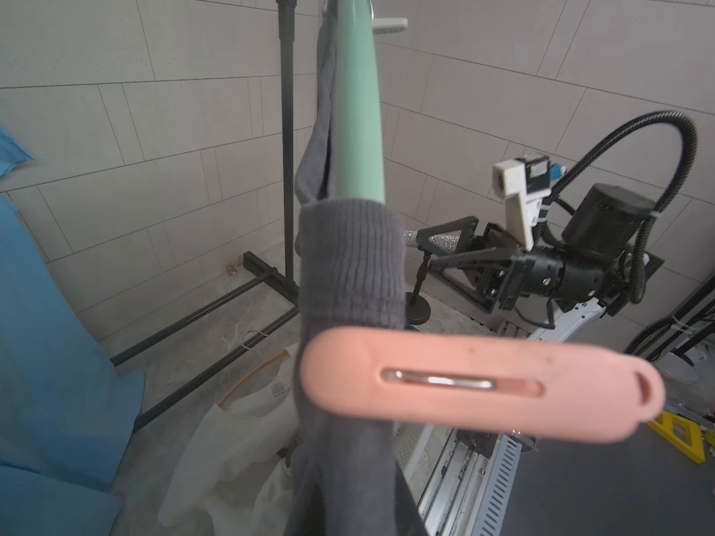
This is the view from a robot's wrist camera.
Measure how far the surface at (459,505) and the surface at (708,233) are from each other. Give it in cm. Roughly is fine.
66 cm.

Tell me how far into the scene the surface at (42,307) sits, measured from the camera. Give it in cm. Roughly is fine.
46 cm.

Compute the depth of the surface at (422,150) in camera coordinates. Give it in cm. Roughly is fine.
83 cm.

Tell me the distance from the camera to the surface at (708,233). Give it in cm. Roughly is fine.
56 cm.

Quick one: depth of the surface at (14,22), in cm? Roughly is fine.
43 cm.

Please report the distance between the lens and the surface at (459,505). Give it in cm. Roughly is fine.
51 cm.

